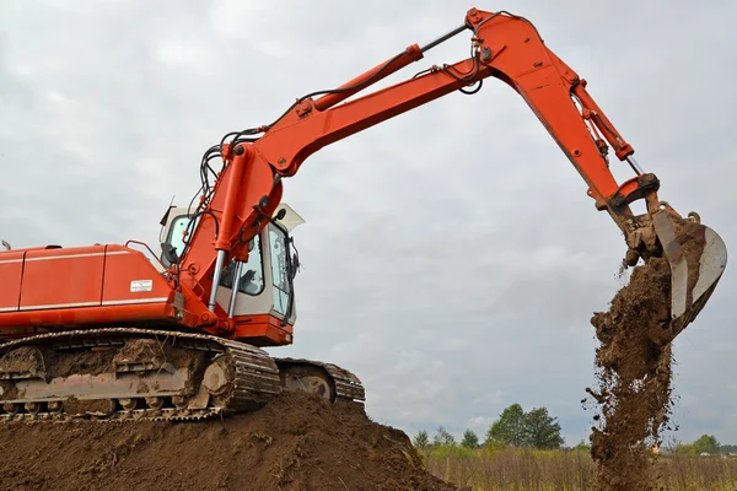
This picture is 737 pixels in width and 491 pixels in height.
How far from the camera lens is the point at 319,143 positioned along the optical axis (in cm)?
771

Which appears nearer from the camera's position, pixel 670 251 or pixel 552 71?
pixel 670 251

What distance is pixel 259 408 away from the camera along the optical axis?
6.68 metres

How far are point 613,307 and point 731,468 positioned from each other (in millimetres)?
5957

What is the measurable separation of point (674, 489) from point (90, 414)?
6.53 metres

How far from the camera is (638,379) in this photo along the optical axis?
18.7ft

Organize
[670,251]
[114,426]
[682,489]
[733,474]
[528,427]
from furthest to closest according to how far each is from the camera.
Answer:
[528,427]
[733,474]
[682,489]
[114,426]
[670,251]

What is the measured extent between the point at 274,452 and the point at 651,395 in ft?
10.4

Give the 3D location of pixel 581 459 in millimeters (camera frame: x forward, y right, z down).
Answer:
(9805, 2968, 2985)

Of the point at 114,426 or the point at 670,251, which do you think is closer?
the point at 670,251

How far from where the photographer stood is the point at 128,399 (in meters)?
6.87

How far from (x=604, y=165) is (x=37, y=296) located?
5.80 metres

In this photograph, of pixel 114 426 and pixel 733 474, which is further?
pixel 733 474

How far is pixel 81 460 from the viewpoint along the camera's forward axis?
656cm

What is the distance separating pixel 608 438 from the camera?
222 inches

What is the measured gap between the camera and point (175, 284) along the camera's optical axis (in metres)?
7.25

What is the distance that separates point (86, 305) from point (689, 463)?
7.50m

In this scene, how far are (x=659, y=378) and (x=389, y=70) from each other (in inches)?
165

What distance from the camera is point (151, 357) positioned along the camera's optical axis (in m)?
6.75

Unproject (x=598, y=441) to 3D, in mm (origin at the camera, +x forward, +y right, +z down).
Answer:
(5691, 1862, 1584)

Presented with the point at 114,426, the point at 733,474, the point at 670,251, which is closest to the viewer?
the point at 670,251

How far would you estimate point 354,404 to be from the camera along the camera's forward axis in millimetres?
8383

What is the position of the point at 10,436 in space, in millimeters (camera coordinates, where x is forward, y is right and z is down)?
(7168, -3645, 1944)
